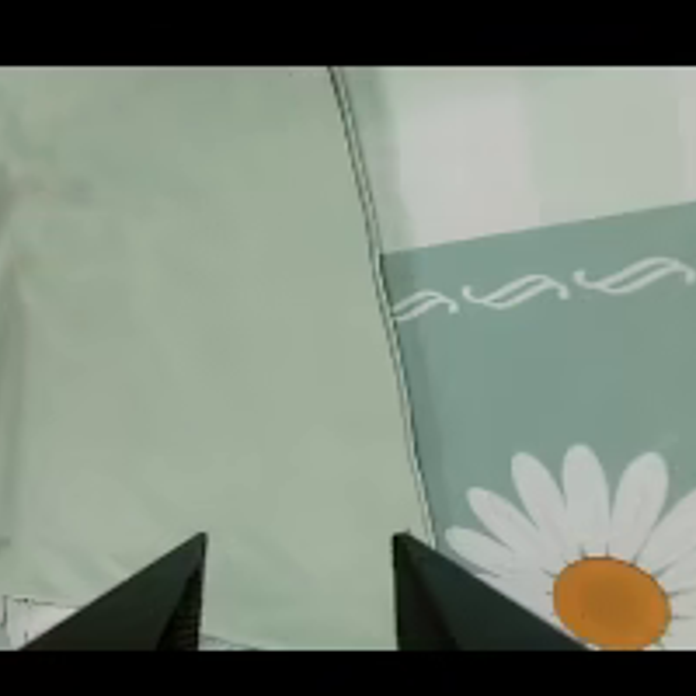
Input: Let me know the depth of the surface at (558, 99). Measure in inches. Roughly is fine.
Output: About 9 in
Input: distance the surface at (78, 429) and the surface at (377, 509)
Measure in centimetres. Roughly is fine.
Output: About 15 cm
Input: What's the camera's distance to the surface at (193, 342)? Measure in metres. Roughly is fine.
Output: About 0.32 m
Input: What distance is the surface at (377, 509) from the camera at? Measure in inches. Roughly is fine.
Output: About 12 in
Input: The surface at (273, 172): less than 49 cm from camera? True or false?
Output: True
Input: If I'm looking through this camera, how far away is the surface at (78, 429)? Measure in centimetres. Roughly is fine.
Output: About 36 cm
